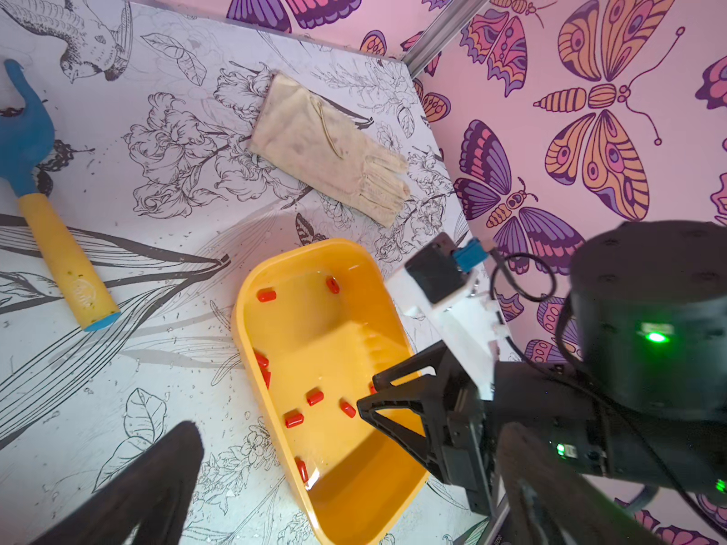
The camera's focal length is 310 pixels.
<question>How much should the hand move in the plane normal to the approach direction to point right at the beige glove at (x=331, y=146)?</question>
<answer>0.028 meters to the left / 0.036 meters up</answer>
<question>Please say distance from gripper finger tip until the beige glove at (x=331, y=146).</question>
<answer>0.401 meters</answer>
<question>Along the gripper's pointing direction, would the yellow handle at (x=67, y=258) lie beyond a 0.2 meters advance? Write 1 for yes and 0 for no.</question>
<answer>0</answer>
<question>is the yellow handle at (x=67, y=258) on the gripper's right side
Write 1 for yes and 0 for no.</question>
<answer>0</answer>
